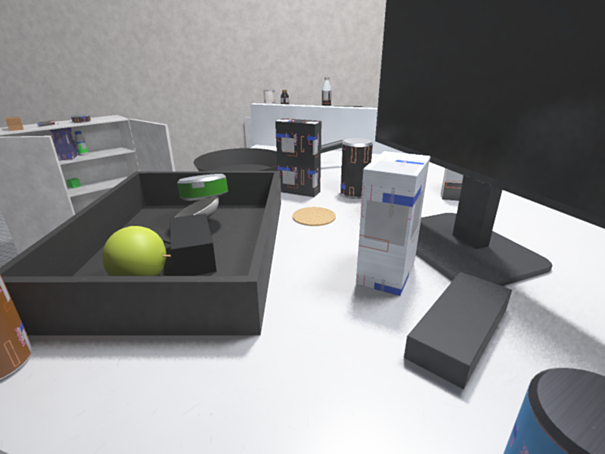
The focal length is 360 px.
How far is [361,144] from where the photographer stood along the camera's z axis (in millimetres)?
754

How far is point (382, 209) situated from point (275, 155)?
0.62 m

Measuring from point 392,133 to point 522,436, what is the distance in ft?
1.93

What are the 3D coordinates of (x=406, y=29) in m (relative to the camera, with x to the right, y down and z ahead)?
(0.181, -0.343, 0.630)

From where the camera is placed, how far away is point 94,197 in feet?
6.87

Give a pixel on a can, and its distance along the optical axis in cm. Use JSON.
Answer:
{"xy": [203, 187], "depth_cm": 61.6}

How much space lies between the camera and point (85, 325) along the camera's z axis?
1.366 feet

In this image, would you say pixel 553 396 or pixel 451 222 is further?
pixel 451 222

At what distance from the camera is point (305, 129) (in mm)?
758

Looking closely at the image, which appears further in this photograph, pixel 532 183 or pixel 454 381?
pixel 532 183

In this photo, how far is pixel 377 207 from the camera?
449 mm

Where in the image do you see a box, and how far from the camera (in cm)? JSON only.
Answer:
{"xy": [457, 328], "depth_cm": 38.3}

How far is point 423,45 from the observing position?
0.60 m

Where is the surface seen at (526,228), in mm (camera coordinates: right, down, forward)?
(414, 2, 669)

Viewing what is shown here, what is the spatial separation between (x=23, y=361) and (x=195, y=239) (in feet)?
0.77

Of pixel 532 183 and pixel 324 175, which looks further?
pixel 324 175

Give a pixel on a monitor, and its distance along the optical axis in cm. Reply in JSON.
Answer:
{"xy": [497, 118], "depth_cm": 49.3}

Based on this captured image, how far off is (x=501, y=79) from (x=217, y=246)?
48.3 centimetres

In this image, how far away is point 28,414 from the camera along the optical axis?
331 millimetres

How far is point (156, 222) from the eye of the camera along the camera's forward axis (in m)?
0.70
